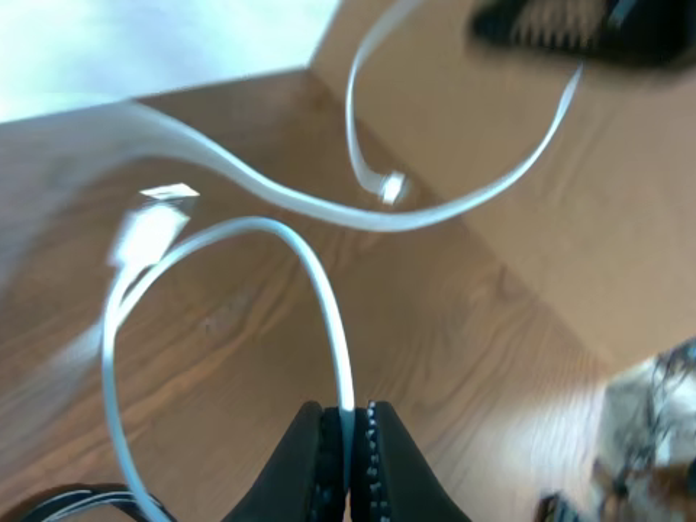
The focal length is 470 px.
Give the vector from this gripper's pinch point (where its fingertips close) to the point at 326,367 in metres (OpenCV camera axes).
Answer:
(-0.023, 0.086, 0.437)

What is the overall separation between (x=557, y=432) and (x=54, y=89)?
780mm

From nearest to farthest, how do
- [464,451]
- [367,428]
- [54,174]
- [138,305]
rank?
[367,428]
[138,305]
[54,174]
[464,451]

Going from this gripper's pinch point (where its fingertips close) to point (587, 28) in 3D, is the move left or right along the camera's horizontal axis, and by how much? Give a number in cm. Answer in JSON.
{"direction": "right", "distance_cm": 9.9}

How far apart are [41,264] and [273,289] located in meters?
0.23

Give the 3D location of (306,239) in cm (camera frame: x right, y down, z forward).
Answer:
(-5.6, -2.8, 63.3)

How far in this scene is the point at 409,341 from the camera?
2.047ft

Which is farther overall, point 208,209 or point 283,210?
point 283,210

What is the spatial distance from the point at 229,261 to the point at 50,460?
0.26 meters

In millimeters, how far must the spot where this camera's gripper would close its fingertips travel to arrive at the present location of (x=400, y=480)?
33

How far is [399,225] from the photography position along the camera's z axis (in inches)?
30.23

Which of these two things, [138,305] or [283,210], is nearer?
[138,305]

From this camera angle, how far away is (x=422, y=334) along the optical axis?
2.111ft

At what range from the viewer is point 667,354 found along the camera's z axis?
806 millimetres

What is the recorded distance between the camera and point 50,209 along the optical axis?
1.532 feet

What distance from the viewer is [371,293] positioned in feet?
2.10

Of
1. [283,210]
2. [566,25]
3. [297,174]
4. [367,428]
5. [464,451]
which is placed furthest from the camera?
[297,174]

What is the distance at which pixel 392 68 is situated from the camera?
82.7 centimetres

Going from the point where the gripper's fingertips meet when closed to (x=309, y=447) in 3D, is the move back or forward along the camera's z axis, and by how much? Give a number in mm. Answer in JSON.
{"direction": "back", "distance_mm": 22}

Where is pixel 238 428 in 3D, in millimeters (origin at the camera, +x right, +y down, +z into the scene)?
(-102, 156, 438)

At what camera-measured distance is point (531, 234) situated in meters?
0.82

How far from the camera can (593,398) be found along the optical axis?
773 millimetres

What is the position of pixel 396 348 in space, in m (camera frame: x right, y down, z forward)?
(0.062, 0.112, 0.604)

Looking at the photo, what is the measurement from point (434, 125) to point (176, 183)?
46.7 cm

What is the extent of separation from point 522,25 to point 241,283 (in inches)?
16.09

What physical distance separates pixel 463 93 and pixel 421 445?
0.56 m

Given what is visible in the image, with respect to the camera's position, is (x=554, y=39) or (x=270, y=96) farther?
(x=270, y=96)
